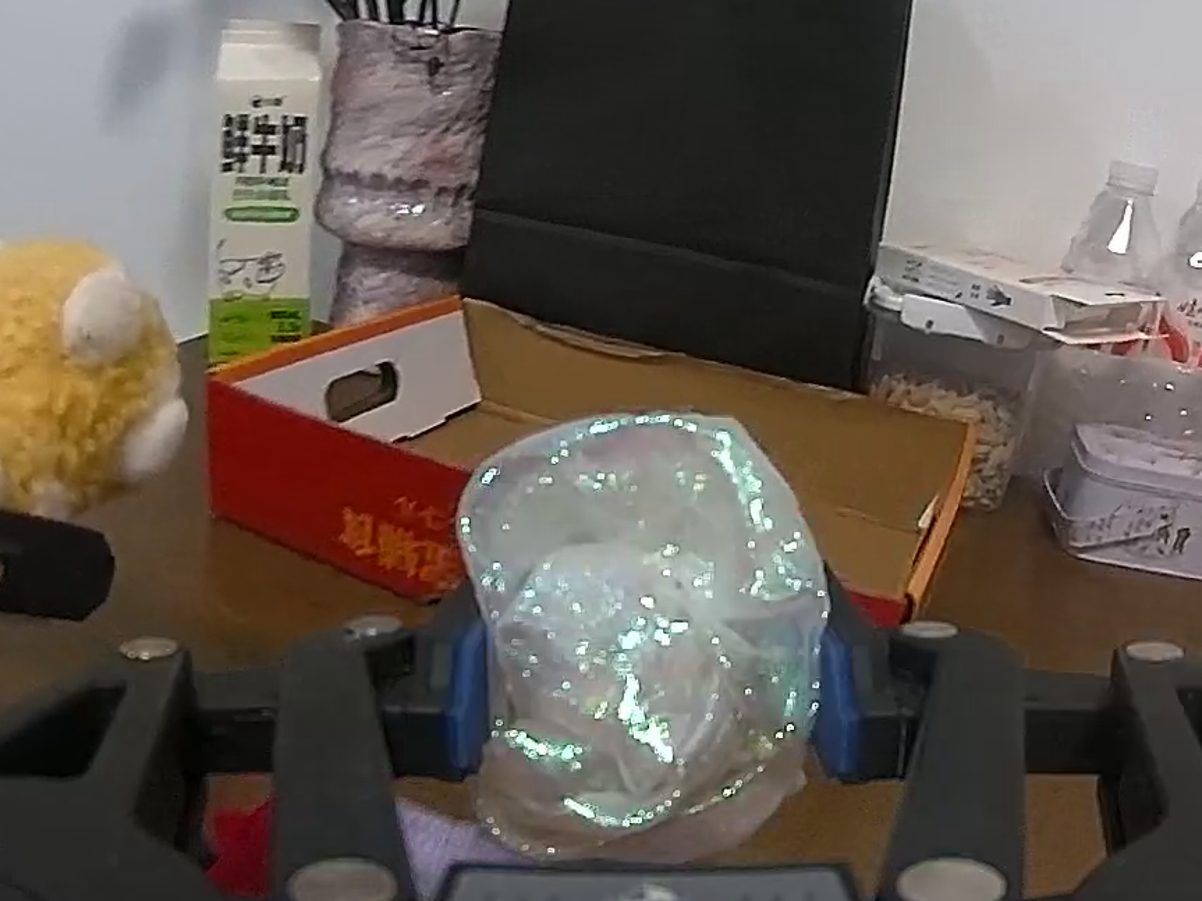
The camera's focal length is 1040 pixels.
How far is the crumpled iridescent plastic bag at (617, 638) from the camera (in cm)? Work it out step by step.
Real span: about 3.8 cm
Opposite edges: (484, 646), (826, 626)
Span in the image = sqrt((826 - 484)^2 + (646 - 626)^2) = 343 px
Depth = focal length * real span / span in the image = 1040 * 3.8 / 343 = 11.5 cm
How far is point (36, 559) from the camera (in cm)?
14.0
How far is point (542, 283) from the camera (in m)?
0.649
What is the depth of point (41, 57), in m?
0.887
